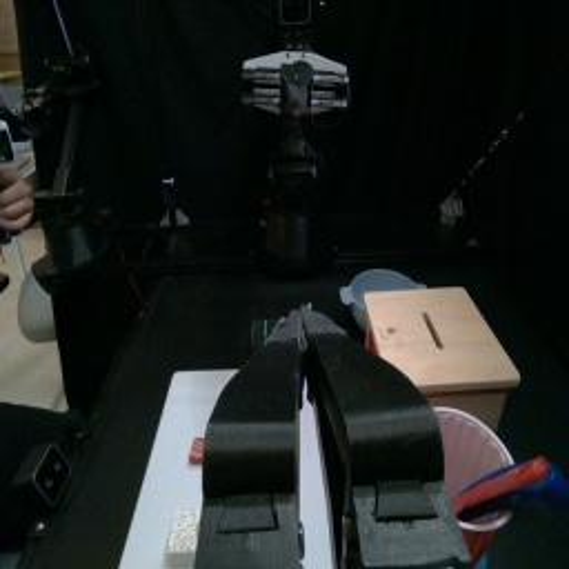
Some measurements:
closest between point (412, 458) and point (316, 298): point (412, 458)
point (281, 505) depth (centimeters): 7.1
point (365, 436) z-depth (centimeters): 7.3
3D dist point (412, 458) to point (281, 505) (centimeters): 2.8
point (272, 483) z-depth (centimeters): 7.2
